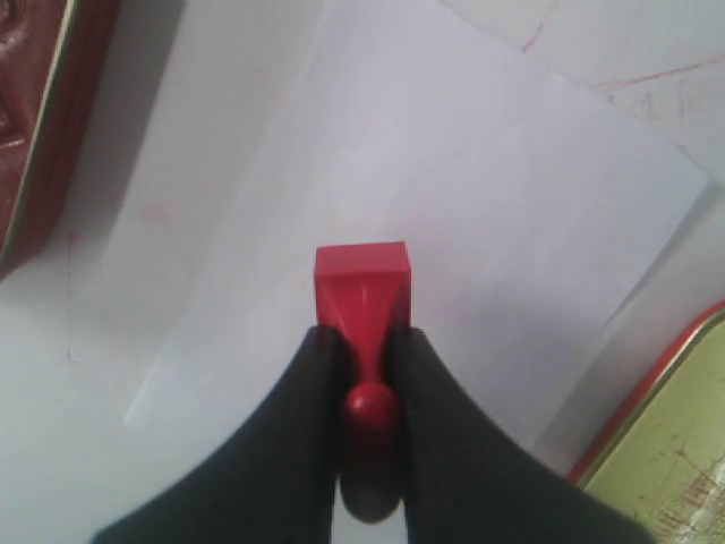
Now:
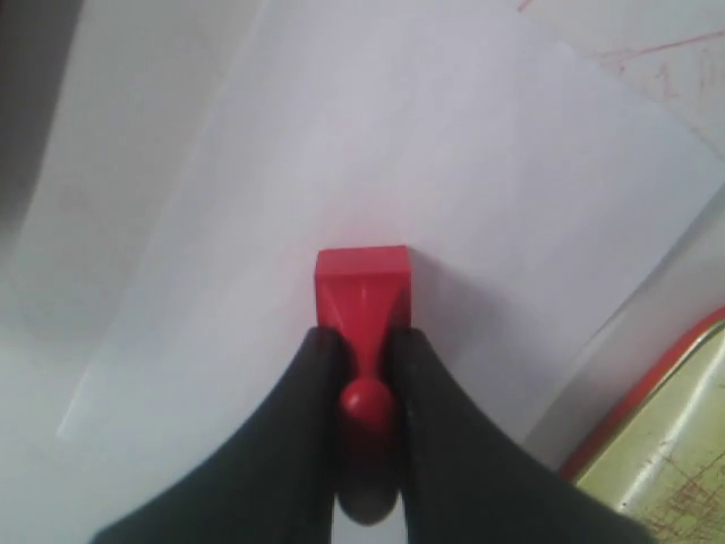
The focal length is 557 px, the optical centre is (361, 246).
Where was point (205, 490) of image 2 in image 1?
on the gripper
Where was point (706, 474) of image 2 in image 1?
[717, 467]
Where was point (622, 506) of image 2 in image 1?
[639, 499]
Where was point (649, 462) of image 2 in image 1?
[662, 456]
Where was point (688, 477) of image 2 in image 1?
[700, 471]
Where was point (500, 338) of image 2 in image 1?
[519, 333]
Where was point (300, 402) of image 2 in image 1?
on the gripper
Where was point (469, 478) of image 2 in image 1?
on the gripper
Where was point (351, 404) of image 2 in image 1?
moved
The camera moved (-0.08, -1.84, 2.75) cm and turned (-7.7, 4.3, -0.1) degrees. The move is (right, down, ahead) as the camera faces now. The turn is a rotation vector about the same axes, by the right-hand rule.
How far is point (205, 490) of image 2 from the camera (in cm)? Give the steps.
Same point in image 1: it moves with the camera, so can't triangulate
Estimated depth ≈ 6.6 cm
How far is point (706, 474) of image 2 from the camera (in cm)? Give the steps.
Same point in image 1: (717, 467)
Lens distortion: small
With the camera's turn undone = (717, 467) rotated by (7.7, -4.3, 0.1) degrees = (647, 378)
Disparity in y = 378 - 474 = -96 px
Pixels from centre = 378 - 246 = 132 px
Depth = (focal length · move down - pixels from centre · move ahead) / disparity = (557 · (-1.84) - 132 · 2.75) / (-96) = (-1024.88 - 363) / (-96) = -1387.88 / (-96) = 14.5 cm
